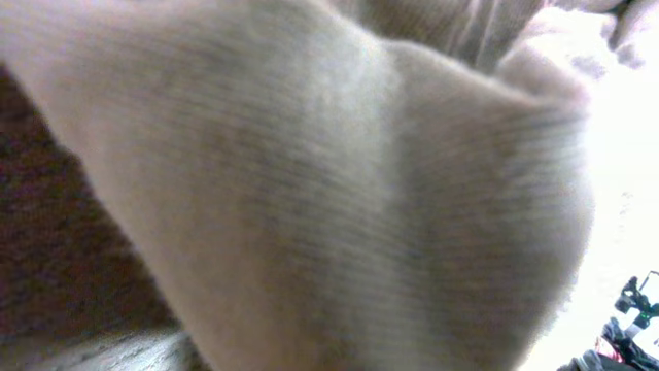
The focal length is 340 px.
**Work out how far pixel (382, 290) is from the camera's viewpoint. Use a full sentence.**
The depth at pixel (382, 290) is 0.063 m.

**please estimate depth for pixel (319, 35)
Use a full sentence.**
Looking through the camera, pixel (319, 35) is about 0.066 m away.

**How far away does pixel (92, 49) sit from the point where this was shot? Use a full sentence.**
In camera coordinates, pixel (92, 49) has a depth of 0.060 m.

